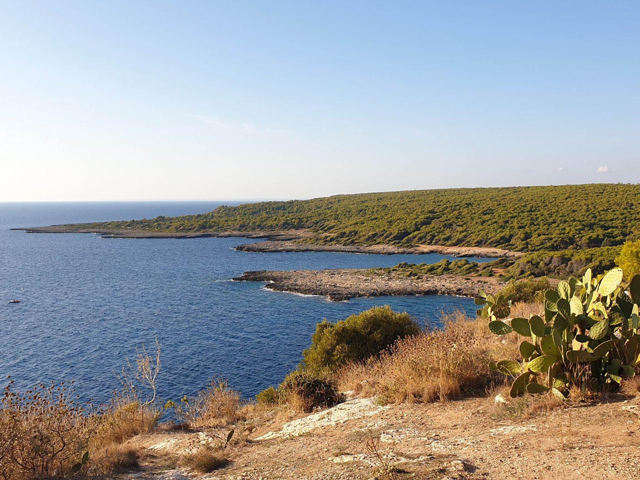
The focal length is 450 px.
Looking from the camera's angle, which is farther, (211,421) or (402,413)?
(211,421)

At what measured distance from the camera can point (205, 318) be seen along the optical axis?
4334 cm

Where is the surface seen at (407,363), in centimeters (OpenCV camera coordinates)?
(174, 246, 886)

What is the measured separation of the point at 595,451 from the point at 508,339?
608 cm

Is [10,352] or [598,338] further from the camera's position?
[10,352]

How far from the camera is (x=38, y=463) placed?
6.49 meters

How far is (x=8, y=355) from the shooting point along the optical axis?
32735mm

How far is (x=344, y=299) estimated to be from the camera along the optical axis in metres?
50.5

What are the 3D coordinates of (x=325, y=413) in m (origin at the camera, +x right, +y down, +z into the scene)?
(0.11, 3.52, 9.06)

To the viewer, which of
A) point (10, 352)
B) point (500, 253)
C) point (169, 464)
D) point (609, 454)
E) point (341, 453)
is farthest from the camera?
point (500, 253)

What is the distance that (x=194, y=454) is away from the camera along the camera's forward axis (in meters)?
7.19

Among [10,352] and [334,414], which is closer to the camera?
[334,414]

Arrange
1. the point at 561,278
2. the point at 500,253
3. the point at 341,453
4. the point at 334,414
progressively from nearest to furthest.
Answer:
the point at 341,453 < the point at 334,414 < the point at 561,278 < the point at 500,253

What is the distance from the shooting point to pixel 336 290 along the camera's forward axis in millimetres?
54870

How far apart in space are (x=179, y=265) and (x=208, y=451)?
2892 inches

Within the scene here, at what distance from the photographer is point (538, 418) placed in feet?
19.9

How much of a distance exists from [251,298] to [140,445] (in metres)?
43.1

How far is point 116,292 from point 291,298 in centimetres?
2201

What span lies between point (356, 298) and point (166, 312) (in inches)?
811

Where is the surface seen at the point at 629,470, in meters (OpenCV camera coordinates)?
(3.01, 2.25, 4.28)

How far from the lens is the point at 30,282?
207ft

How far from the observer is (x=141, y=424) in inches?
432

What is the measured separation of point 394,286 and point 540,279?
70.3 ft
